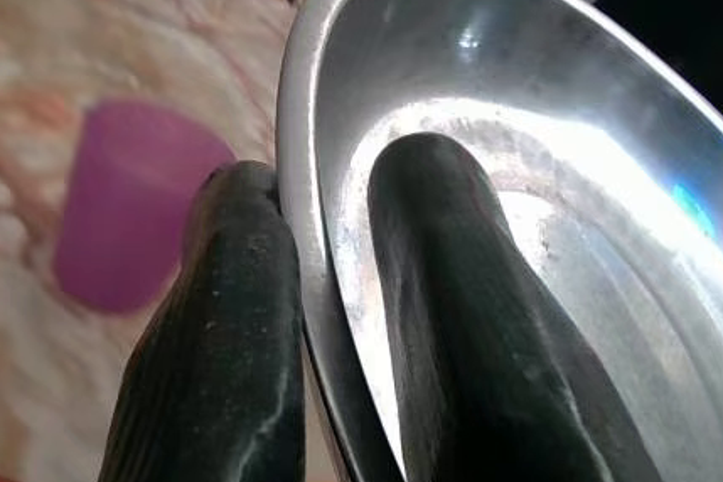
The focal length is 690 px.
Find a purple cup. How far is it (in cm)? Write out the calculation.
Location: (123, 265)
Opposite edges: (79, 298), (173, 111)
Size in the image = sqrt((173 - 79)^2 + (298 - 111)^2) = 209 px
Physical size: about 9.8 cm
Depth = focal length * physical size / size in the image = 690 * 9.8 / 209 = 32.4 cm
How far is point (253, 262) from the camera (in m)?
0.071
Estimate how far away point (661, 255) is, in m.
0.196
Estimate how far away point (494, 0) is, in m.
0.175
